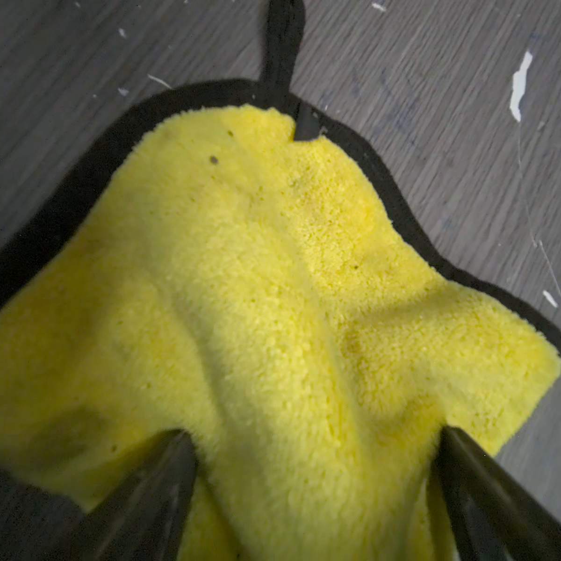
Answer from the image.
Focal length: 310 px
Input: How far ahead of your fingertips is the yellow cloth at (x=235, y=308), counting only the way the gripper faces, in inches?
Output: 0.4
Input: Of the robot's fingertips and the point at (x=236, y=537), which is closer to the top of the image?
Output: the robot's fingertips
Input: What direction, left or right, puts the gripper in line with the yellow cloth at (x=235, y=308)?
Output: left
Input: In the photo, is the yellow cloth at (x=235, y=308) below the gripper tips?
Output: no
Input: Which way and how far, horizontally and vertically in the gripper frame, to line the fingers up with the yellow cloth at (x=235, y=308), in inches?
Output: left 0.8, up 1.6
